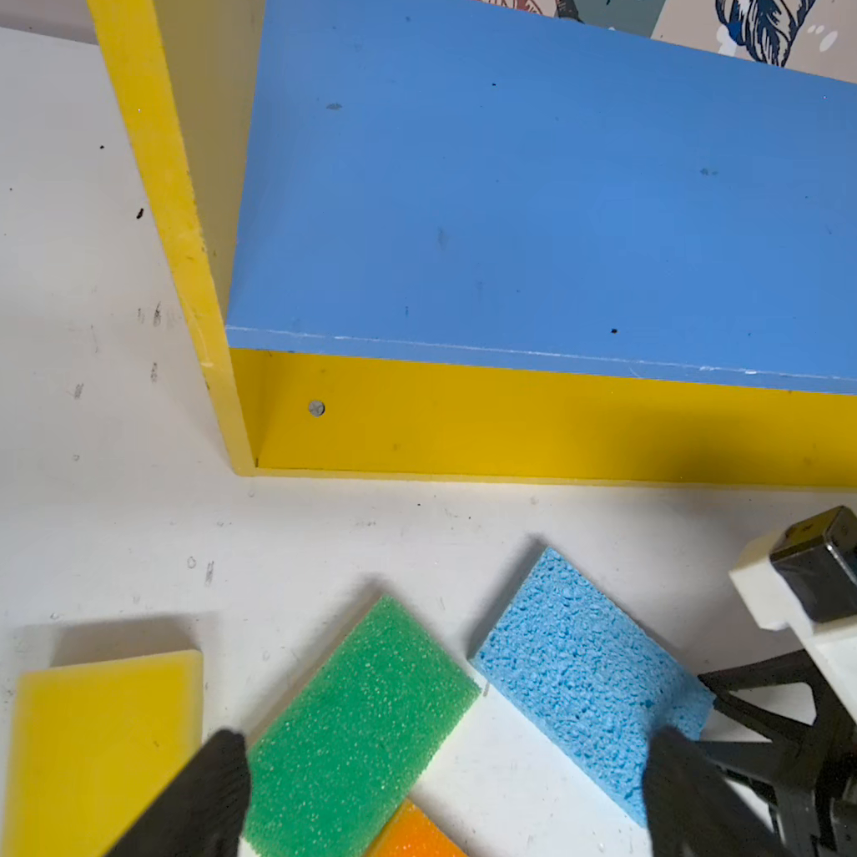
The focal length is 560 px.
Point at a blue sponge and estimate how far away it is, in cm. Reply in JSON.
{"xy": [571, 660], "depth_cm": 30.5}
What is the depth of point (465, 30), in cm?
28.4
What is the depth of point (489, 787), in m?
0.287
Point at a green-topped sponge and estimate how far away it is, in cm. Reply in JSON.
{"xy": [342, 753], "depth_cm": 26.0}
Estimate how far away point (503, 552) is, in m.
0.337
